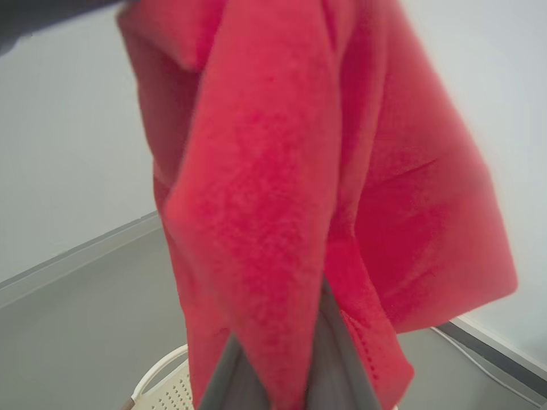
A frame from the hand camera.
Distance, the spot at [62, 303] to the spot at [105, 159]? Answer in inches. About 13 inches.
What's the range from the camera to the spot at [54, 295]? Answer in inches. Close to 25 inches.
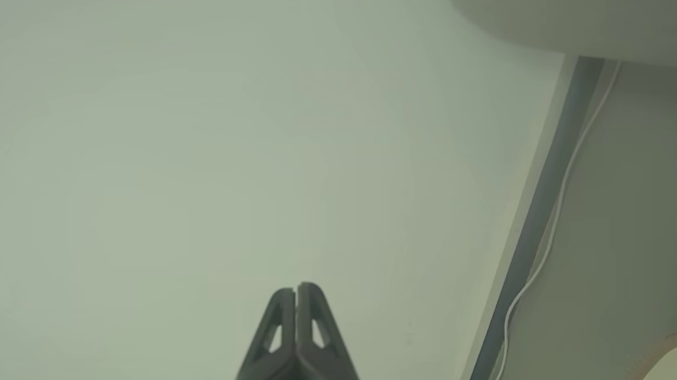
Distance, the spot at [189, 4] to the spot at [659, 252]? Answer in inches. About 27 inches.
What's the range from the camera to the spot at [287, 104]? Answer in inches. Close to 25 inches.
